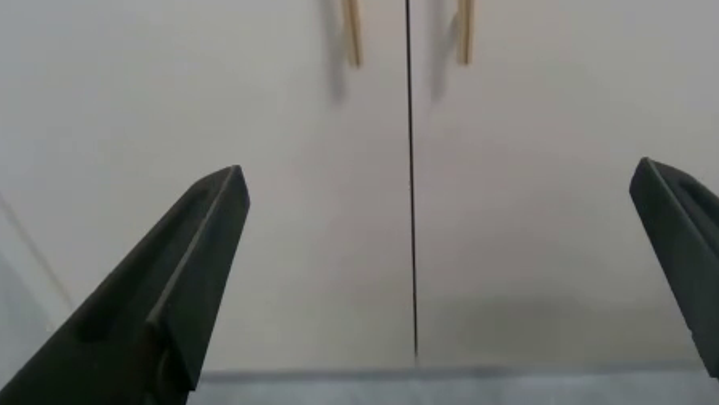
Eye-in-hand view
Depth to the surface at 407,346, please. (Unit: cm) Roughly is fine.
67 centimetres
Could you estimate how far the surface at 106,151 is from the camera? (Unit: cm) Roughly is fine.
46 centimetres
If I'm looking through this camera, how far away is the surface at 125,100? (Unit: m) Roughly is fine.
0.43 metres
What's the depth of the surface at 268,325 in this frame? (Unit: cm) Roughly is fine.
64 centimetres
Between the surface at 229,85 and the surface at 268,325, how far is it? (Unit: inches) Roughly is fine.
13 inches
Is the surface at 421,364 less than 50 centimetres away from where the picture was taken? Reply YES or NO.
NO
